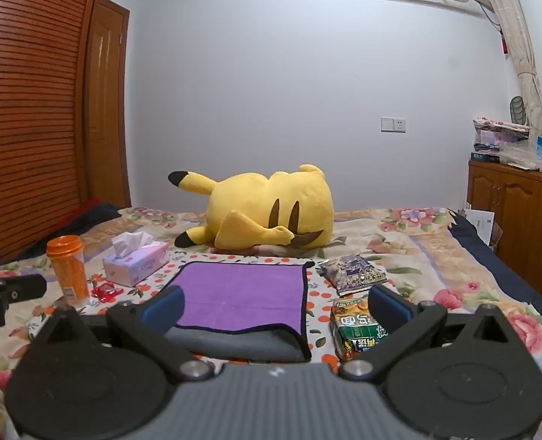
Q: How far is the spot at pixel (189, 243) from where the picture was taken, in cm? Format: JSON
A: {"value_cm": 88.2}
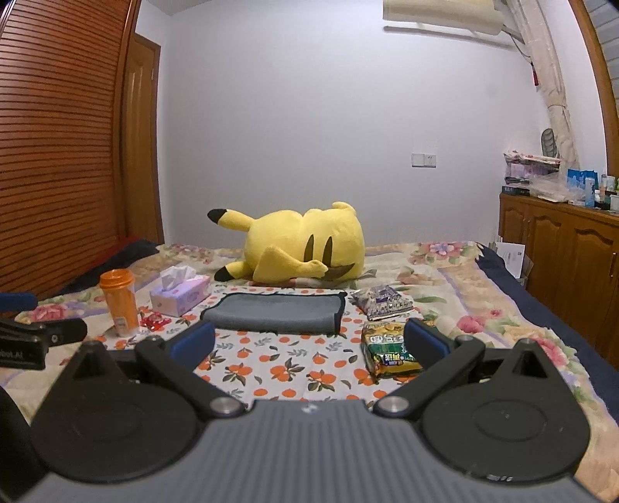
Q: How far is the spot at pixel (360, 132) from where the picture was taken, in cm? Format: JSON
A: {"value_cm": 177.7}
